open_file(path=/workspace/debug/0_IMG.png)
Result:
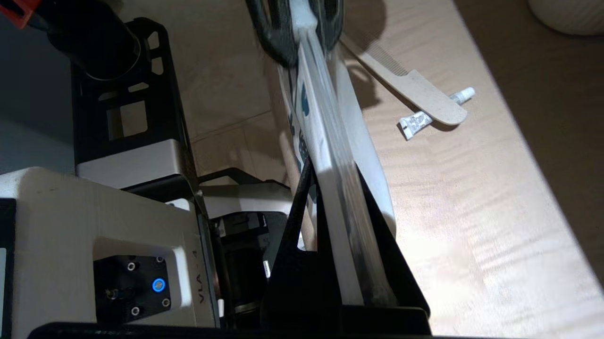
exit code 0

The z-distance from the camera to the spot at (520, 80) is 11 inches.
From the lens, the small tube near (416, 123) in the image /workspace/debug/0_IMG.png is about 11 inches away.
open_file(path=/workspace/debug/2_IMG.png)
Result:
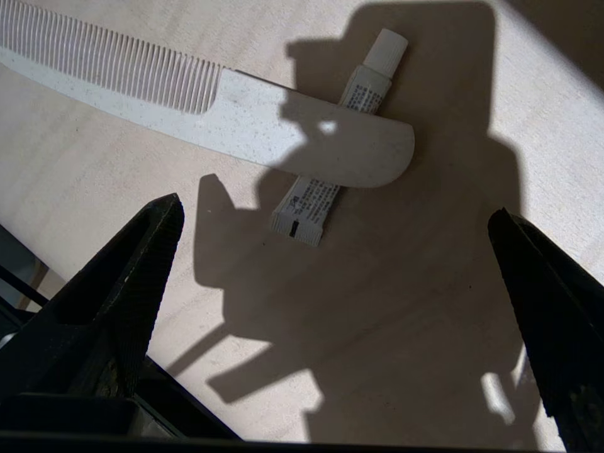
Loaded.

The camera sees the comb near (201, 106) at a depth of 5 inches.
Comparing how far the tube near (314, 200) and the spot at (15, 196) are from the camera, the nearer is the tube near (314, 200).
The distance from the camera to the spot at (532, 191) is 5 inches.
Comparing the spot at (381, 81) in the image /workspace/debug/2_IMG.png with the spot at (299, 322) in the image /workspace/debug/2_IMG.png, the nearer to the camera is the spot at (381, 81) in the image /workspace/debug/2_IMG.png.
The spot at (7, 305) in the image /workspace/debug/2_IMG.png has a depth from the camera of 12 inches.
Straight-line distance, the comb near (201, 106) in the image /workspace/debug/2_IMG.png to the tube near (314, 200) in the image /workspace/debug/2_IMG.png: 2 inches.
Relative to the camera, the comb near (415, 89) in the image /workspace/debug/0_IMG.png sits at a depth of 11 inches.
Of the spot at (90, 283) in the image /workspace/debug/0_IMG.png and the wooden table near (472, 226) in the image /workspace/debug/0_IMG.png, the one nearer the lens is the spot at (90, 283) in the image /workspace/debug/0_IMG.png.
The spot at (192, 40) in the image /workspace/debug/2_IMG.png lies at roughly 5 inches from the camera.
